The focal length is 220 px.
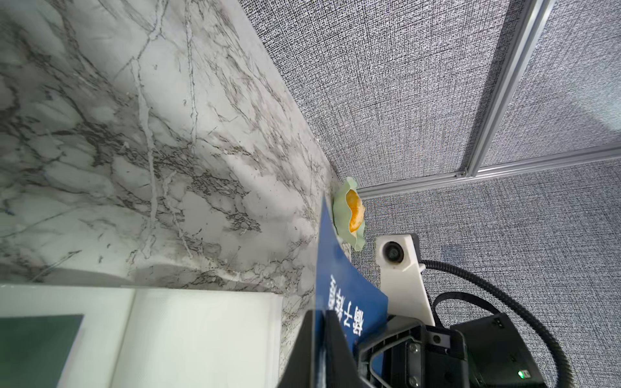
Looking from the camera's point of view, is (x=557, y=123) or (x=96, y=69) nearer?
(x=96, y=69)

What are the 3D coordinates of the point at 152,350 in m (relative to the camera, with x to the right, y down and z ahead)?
(-0.118, 0.102, 0.155)

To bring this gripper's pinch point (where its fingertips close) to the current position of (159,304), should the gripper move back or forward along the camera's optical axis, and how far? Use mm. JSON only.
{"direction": "forward", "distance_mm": 68}

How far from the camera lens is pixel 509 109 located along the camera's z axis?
1.807 ft

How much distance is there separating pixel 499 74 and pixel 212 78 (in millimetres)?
581

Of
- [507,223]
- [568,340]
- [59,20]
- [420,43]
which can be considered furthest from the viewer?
[507,223]

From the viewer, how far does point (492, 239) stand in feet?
2.330

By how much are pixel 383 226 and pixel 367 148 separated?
319mm

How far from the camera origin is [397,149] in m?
0.694

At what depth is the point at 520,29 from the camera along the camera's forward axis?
393 millimetres

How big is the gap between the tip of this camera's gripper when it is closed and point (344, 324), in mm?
21

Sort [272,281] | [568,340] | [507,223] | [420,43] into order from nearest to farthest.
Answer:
[272,281], [420,43], [568,340], [507,223]

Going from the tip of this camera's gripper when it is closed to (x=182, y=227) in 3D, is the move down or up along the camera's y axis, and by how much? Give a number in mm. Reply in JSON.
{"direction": "up", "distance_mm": 25}

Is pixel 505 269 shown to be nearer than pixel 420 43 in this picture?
No

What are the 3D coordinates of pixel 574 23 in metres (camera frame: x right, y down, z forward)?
(0.459, -0.294, 0.388)

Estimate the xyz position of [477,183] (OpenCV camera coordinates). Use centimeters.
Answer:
(58.5, -4.8, 79.5)

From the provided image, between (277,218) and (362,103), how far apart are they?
0.366 meters

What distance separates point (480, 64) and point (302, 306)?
0.587 metres

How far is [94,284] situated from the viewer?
13.7 cm

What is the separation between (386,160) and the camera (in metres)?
0.741

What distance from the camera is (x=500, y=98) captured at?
0.510m

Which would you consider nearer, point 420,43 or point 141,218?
point 141,218

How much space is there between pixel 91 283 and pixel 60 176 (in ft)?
0.208

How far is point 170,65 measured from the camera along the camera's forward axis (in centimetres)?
20.7

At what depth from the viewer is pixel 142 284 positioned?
162mm

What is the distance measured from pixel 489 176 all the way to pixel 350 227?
1.878 ft

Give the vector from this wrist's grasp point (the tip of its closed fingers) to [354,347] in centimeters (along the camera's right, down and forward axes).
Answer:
(2.0, 2.6, 2.3)
